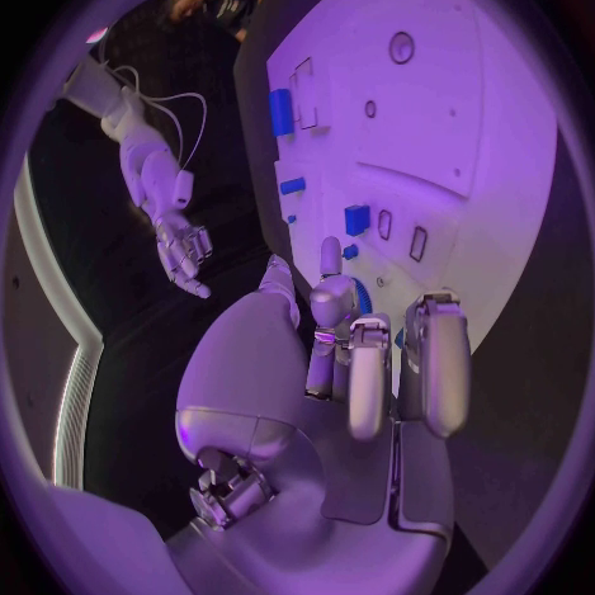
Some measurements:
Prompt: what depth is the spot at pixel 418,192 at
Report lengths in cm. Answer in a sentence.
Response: That's 10.8 cm.

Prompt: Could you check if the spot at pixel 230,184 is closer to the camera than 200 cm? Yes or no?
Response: Yes

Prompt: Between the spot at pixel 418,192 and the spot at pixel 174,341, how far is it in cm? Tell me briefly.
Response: Best guess: 97.1 cm.

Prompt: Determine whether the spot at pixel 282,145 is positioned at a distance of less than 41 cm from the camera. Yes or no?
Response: Yes

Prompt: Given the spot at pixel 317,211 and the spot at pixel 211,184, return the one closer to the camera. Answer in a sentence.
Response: The spot at pixel 317,211 is closer.

